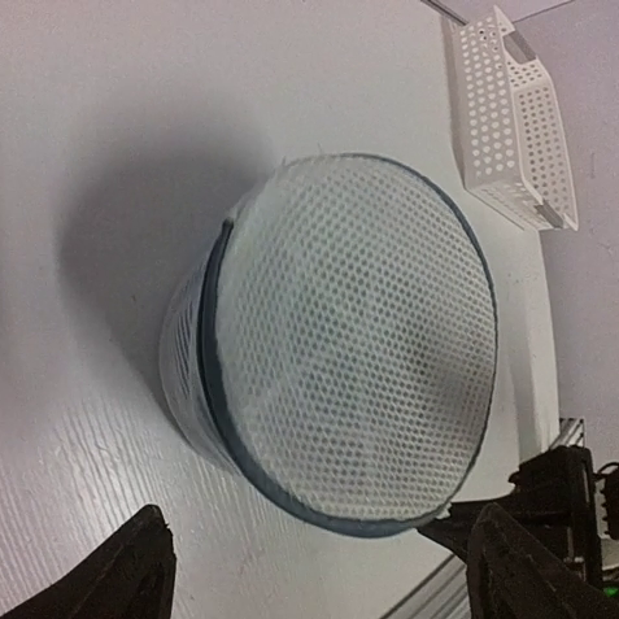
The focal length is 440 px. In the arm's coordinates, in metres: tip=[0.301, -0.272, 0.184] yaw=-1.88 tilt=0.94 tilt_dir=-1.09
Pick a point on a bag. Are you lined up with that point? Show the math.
Bag: at (351, 351)
Where the gripper would land if lowered vertically: (104, 437)
Gap right in the picture ≈ 0.052 m
Gap up in the picture ≈ 0.046 m
Picture right, in the arm's axes = (cos(yaw), sin(yaw)) = (cos(-1.88), sin(-1.88)) = (-0.304, -0.953)
Picture up, in the arm's axes = (-sin(yaw), cos(yaw)) = (0.953, -0.304)
Move = gap right × picture right + gap up × picture up = 0.052 × (-0.304, -0.953) + 0.046 × (0.953, -0.304) = (0.028, -0.064) m
New position = tip + move = (0.301, -0.272) + (0.028, -0.064) = (0.329, -0.336) m
Length of the move = √(0.028² + (-0.064)²) = 0.070 m
Lined up (within 0.02 m)? 0.070 ≥ 0.02, so no
